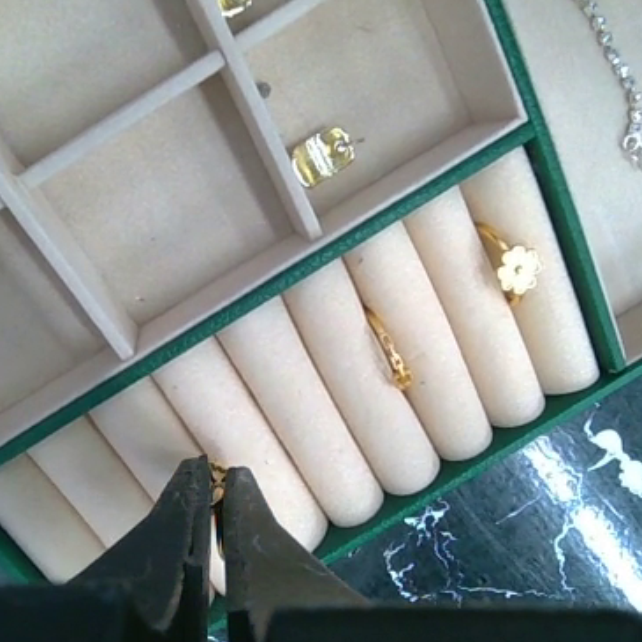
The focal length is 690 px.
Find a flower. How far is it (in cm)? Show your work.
Pixel: (519, 268)
Opposite edges: (512, 294), (525, 249)
Span in pixels = √((525 - 512)² + (294 - 249)²) = 47 px
Physical span ≈ 1.0 cm
Depth = focal length × physical span / span in pixels = 690 × 1.0 / 47 = 14.7 cm
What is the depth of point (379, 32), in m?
0.146
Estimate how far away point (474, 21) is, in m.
0.135
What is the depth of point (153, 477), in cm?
15.9
